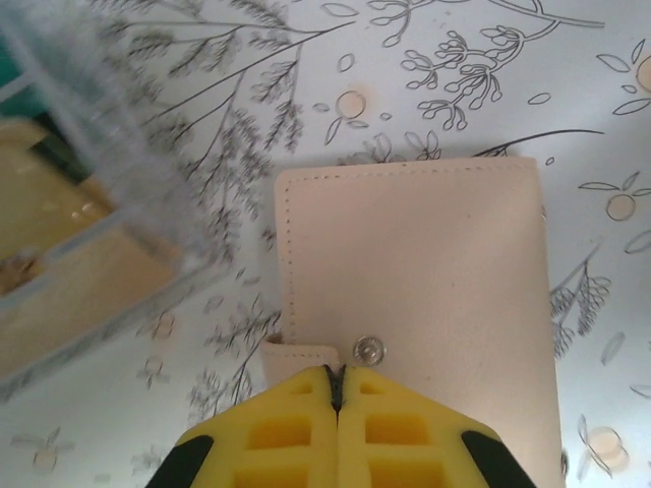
I'd like the distance from the camera to the metal snap at column 369, row 351. (in cm) Round it. Don't use digits. Answer: Eleven centimetres.
Tell me how far it is between the metal snap at column 369, row 351 and the box at column 92, row 203. (in cm) Round it. Don't use digits. Answer: Eight centimetres.
Where along the depth axis is the box at column 92, row 203, counting from the camera in cm? Round it. Don't use digits. Answer: Ten centimetres.
Along the viewing direction, how far away is the card holder at column 407, row 264 in cm? Round it. Don't use digits. Answer: Eleven centimetres.
How much distance separates the camera from the spot at pixel column 383, row 399 in cm? Round it. Don't use digits. Answer: Eight centimetres.
Report the point-to-point distance between the spot at pixel column 469, row 143 and the card holder at column 407, row 264. (in cm) Round it. Don't use digits. Answer: Five centimetres.
depth of the spot at pixel column 275, row 407
(in cm) Round it. Don't use digits. Answer: Seven centimetres.
How far off is the spot at pixel column 174, row 374 from whoever took this picture in cm? Round it. Don't use digits. Answer: Thirteen centimetres.
